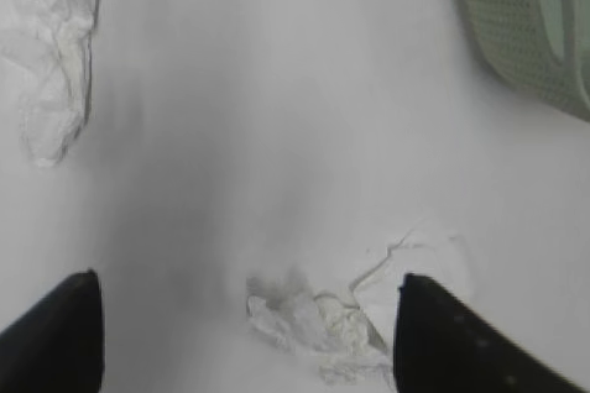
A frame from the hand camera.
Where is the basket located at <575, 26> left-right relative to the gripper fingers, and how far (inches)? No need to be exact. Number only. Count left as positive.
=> -5
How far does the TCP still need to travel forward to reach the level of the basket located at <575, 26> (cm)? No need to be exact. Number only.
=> 14
